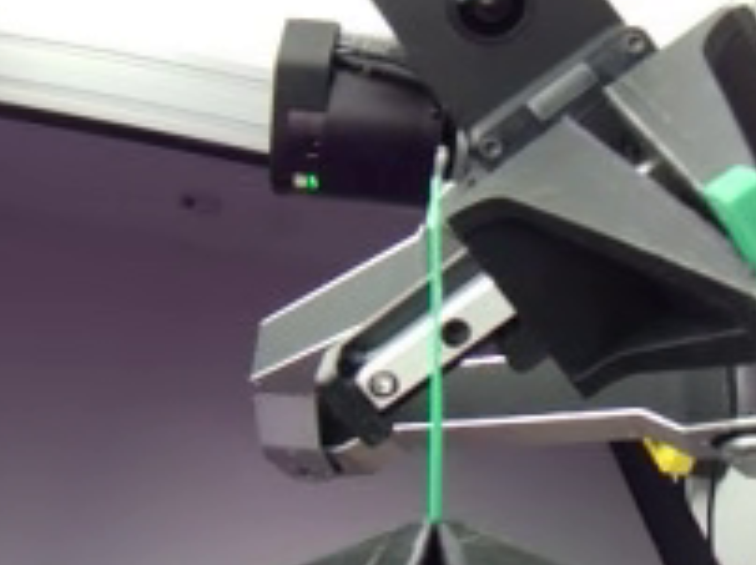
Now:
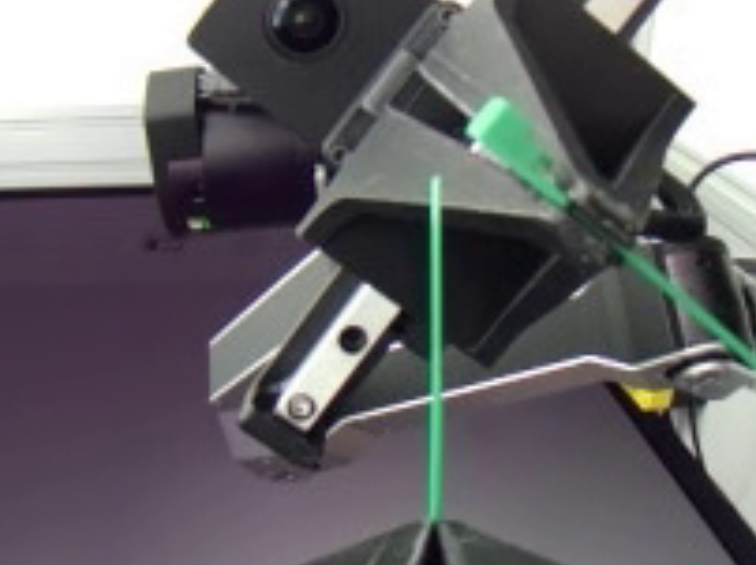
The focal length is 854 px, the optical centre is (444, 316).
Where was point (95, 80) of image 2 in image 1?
[184, 27]
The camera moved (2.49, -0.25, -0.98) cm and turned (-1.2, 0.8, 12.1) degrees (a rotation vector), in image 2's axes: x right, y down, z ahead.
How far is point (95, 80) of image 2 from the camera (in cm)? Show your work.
In image 1: (184, 27)
Lens distortion: too large to triangulate
Depth ≈ 71.4 cm
